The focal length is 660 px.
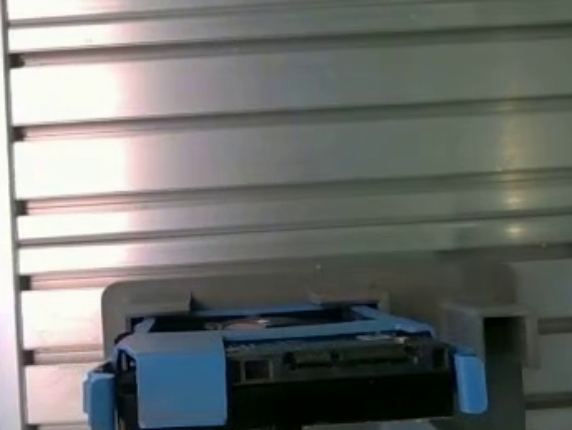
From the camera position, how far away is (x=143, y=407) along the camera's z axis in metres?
0.19

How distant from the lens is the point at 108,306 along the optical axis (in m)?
0.33

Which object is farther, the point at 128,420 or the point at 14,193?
the point at 14,193

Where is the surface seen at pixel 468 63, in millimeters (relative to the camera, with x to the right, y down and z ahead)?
(97, -82, 368)

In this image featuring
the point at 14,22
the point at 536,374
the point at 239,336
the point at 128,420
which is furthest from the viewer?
the point at 536,374

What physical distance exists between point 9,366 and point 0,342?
1.3 centimetres

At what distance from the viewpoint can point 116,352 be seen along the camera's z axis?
0.20m

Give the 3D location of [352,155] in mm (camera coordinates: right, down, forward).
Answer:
(35, -32, 359)

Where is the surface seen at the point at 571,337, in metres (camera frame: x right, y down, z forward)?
(0.151, 0.066, 0.369)

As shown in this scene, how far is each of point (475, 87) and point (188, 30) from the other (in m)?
0.16

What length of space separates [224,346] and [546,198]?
0.24 meters

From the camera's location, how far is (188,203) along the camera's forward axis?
1.141 ft

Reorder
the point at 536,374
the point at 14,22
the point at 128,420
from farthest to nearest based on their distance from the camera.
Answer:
the point at 536,374 → the point at 14,22 → the point at 128,420

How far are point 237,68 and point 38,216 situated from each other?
0.13 meters

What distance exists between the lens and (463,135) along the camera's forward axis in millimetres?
367

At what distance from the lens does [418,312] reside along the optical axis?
35.4 centimetres

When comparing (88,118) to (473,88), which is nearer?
(88,118)

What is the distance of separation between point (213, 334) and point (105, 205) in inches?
6.06

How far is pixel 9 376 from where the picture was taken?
333 millimetres

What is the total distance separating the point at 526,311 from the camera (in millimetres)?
320

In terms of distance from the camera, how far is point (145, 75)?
347mm

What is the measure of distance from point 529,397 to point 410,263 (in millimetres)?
97
